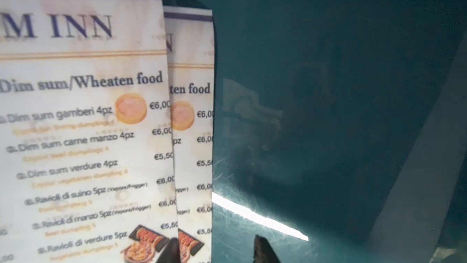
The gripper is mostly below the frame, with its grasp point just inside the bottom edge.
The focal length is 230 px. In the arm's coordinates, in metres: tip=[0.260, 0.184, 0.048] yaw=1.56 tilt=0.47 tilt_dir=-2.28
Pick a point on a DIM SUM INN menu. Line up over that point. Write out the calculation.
DIM SUM INN menu: pixel (30, 210)
Going straight down, the gripper lands at: (237, 214)
Offset right in the image ≈ -0.069 m
Offset up in the image ≈ 0.017 m
Image right, in the arm's axes = (cos(yaw), sin(yaw)) = (cos(1.56), sin(1.56)) = (0.011, 1.000)
Image up, in the arm's axes = (-sin(yaw), cos(yaw)) = (-1.000, 0.011)
Move = offset right × image right + offset up × image up = -0.069 × (0.011, 1.000) + 0.017 × (-1.000, 0.011) = (-0.018, -0.069) m
Goal = tip + move = (0.260, 0.184) + (-0.018, -0.069) = (0.242, 0.115) m
Length of the move = √((-0.018)² + (-0.069)²) = 0.071 m
Lined up before moving (within 0.02 m)? 0.071 ≥ 0.02, so no
